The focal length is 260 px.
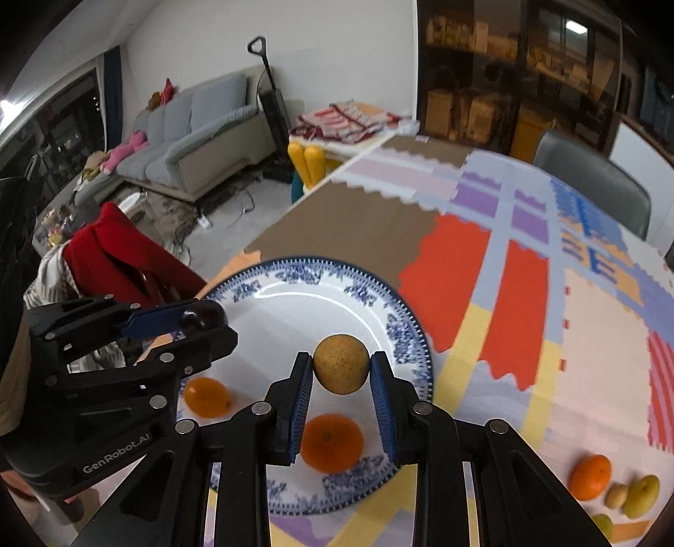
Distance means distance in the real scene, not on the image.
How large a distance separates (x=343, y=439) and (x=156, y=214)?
2396 millimetres

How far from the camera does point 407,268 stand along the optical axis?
248 mm

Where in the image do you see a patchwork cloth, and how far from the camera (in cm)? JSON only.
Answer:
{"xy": [527, 295], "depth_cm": 21.7}

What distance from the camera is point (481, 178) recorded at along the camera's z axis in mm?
355

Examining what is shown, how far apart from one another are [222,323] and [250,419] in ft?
0.285

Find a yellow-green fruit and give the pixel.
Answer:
(641, 495)

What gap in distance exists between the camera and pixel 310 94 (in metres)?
1.373

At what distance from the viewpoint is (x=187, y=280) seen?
379mm

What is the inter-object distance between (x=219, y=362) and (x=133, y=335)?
9.0cm

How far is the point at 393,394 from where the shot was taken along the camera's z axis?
3.23 inches

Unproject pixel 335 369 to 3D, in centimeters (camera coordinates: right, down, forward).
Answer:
(-0.2, 3.4, 10.9)

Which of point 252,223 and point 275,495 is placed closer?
point 275,495

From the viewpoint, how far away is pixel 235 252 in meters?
1.347

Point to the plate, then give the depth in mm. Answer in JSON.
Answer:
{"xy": [295, 269], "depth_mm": 241}

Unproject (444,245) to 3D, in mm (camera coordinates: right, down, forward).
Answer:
(112, -48, 264)

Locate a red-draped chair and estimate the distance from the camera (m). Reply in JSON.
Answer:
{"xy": [118, 257], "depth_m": 0.290}

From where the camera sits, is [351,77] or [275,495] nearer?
[275,495]

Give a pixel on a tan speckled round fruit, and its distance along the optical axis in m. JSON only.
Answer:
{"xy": [341, 369], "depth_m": 0.109}

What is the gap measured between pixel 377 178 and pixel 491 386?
31.1 centimetres

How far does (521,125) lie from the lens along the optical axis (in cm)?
68.0

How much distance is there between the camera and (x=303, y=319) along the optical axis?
0.216m

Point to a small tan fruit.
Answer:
[616, 495]

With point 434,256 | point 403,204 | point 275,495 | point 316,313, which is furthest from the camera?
point 403,204
